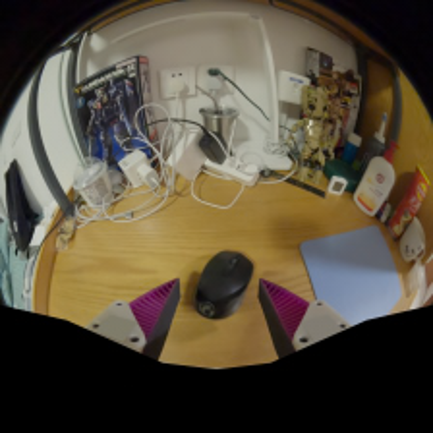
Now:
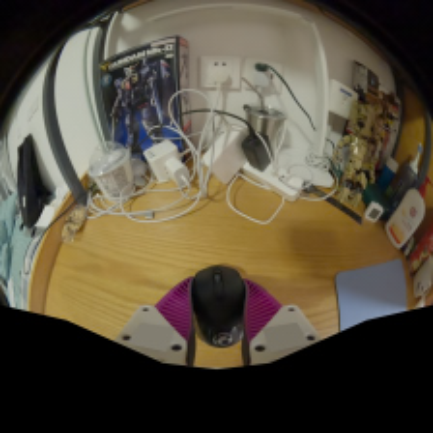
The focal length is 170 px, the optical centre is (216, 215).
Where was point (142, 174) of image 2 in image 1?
[119, 183]
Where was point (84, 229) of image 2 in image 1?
[74, 237]
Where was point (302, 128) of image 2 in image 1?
[258, 121]
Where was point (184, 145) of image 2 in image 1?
[152, 152]
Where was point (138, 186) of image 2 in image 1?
[117, 193]
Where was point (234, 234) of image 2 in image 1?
[201, 220]
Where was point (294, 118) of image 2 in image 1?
[249, 113]
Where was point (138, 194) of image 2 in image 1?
[117, 199]
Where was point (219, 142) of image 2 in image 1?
[179, 145]
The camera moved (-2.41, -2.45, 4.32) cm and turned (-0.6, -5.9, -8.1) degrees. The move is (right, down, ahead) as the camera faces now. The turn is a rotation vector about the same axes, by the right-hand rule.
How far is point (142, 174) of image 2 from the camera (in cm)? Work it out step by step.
Same point in image 1: (119, 183)
Lens distortion: too large to triangulate
Depth by eye: about 34.4 cm
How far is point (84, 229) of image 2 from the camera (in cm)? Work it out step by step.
Same point in image 1: (74, 237)
Lens distortion: too large to triangulate
Depth by eye: about 25.8 cm
